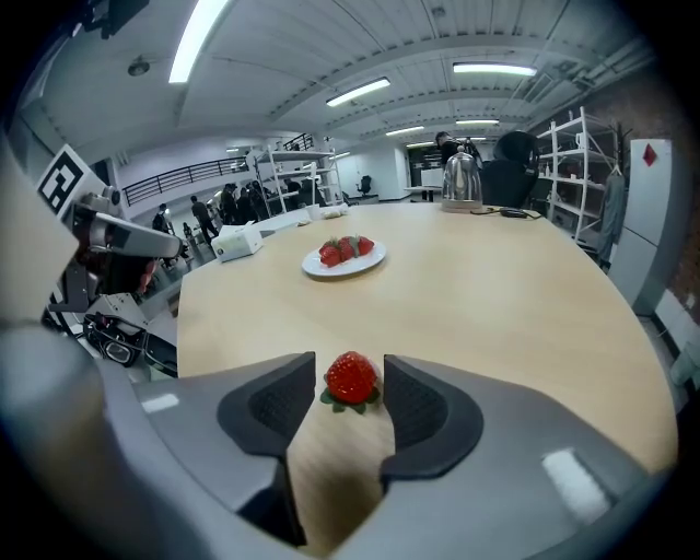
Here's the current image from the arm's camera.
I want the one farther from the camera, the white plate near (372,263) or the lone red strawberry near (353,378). Farther: the white plate
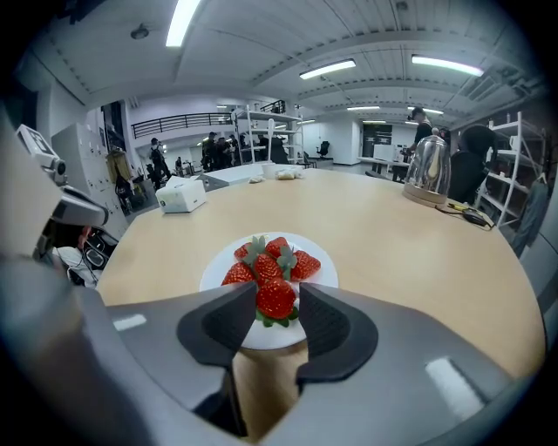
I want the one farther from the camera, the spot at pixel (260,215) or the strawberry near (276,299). Farther: the spot at pixel (260,215)
